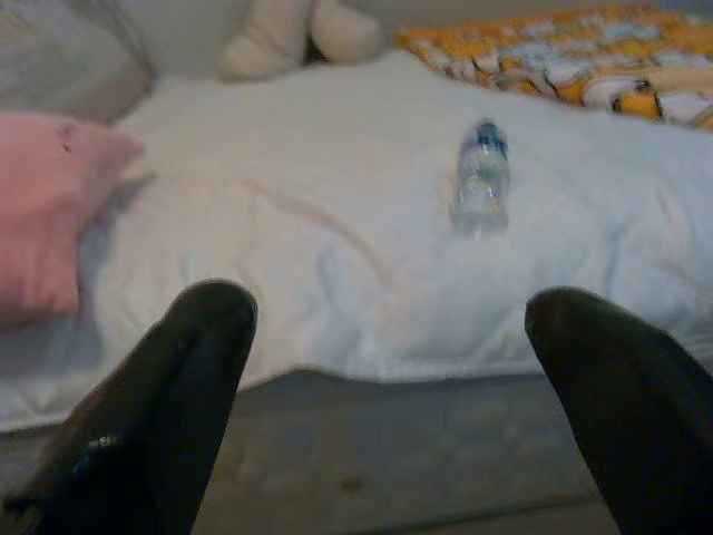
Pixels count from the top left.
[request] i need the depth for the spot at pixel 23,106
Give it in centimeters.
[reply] 79.6 centimeters.
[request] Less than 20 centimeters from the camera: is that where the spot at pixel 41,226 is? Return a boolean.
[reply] False
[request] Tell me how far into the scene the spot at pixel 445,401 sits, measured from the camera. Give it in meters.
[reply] 0.410 meters.
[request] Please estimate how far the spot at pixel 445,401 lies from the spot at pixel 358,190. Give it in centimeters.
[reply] 29.6 centimeters.
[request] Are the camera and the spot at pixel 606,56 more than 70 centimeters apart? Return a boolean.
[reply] True
